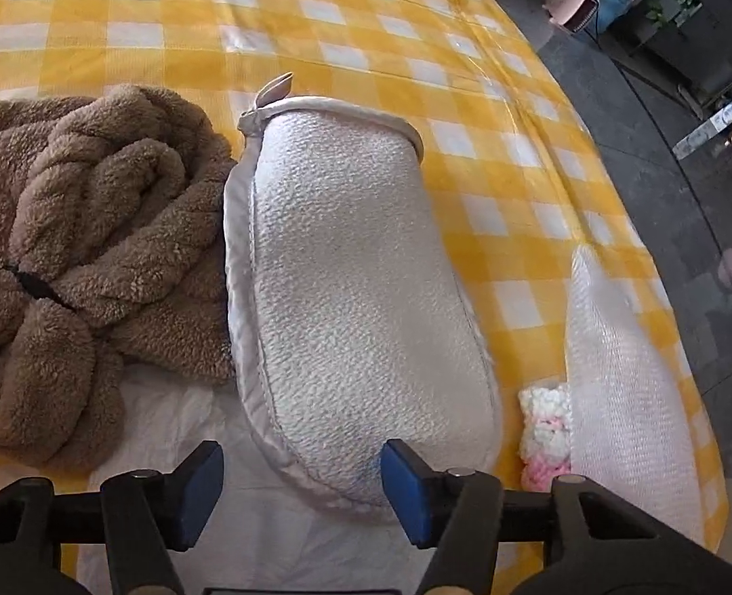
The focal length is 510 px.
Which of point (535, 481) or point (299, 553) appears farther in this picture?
point (535, 481)

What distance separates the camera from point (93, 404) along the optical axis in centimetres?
12.3

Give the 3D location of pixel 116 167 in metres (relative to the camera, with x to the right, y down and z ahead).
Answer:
(-0.070, -0.038, 0.128)

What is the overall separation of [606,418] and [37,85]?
26.3 cm

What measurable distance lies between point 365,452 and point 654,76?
9.535ft

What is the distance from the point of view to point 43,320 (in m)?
0.111

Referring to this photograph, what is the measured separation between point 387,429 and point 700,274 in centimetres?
173.1

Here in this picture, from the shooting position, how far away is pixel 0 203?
0.113 meters

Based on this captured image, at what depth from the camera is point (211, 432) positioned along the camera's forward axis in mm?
152

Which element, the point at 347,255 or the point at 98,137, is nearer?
the point at 98,137

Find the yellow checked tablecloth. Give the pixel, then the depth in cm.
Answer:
(97, 15), 21.1 cm

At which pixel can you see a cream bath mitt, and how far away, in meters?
(354, 299), 0.158 meters

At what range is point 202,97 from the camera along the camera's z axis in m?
0.218

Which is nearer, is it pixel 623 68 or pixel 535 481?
pixel 535 481

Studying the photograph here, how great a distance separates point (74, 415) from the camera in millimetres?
116

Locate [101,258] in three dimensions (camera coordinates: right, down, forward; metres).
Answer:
(-0.072, -0.012, 0.125)

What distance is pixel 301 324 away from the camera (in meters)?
0.146

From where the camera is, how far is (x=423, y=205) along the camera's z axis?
0.195 meters

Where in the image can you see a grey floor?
(673, 150)

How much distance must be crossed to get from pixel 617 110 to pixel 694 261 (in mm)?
602
